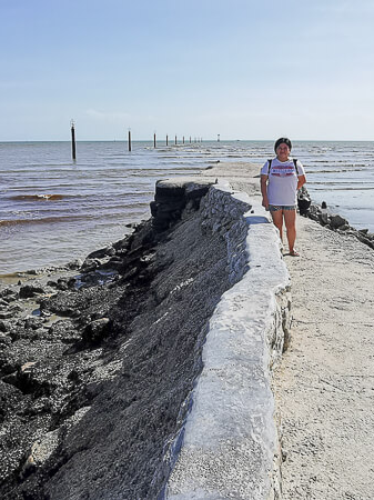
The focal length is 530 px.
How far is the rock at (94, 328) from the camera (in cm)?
588.3
